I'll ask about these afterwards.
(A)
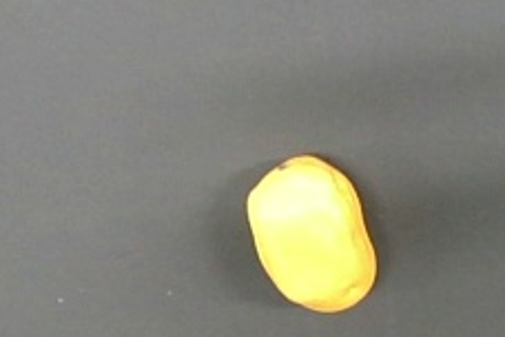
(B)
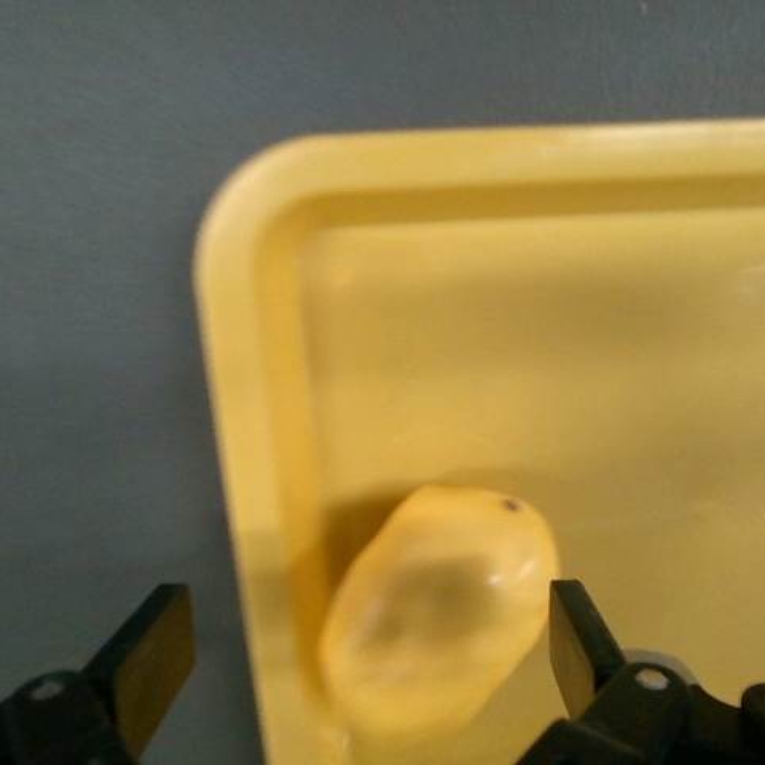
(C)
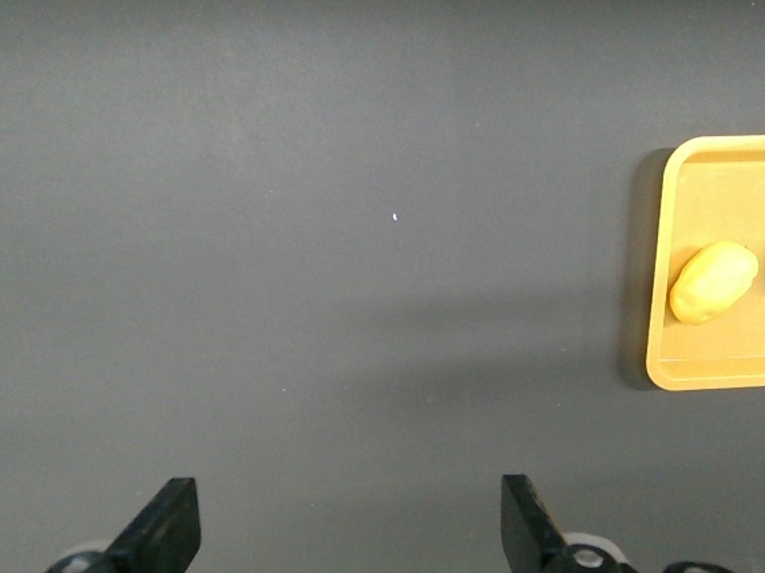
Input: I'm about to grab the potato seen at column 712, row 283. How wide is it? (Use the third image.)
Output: 5.9cm
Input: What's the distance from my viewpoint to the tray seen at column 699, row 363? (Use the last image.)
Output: 58.2cm
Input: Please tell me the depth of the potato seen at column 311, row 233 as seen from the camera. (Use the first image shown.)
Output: 47.2cm
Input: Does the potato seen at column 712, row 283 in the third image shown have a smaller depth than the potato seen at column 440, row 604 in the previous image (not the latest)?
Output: No
